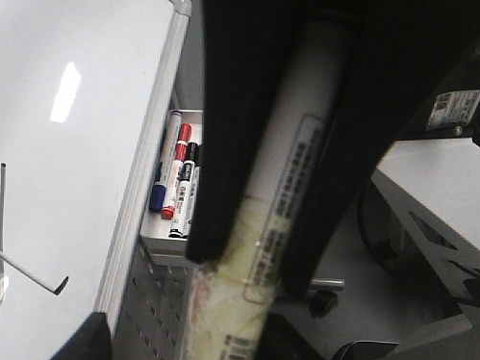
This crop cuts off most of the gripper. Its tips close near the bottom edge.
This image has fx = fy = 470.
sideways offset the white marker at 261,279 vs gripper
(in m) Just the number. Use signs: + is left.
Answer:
-0.017
